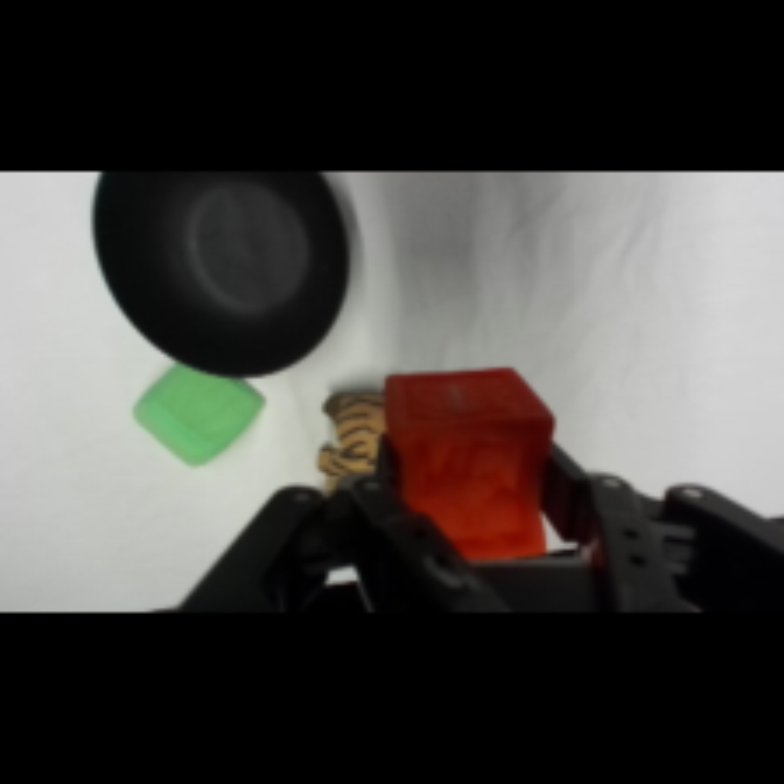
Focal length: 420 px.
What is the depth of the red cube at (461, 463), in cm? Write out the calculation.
True span: about 4.8 cm
Edge pixels: (397, 463), (544, 463)
Span in the image = 544 - 397 = 147 px
Distance = focal length * true span / span in the image = 420 * 4.8 / 147 = 13.7 cm
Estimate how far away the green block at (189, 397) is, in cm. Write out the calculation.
True span: about 7.9 cm
Edge pixels: (165, 373), (232, 440)
Span in the image = sqrt((232 - 165)^2 + (440 - 373)^2) = 95 px
Distance = focal length * true span / span in the image = 420 * 7.9 / 95 = 34.9 cm
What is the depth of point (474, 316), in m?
0.35
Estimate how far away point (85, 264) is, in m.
0.35
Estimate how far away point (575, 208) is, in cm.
31.8
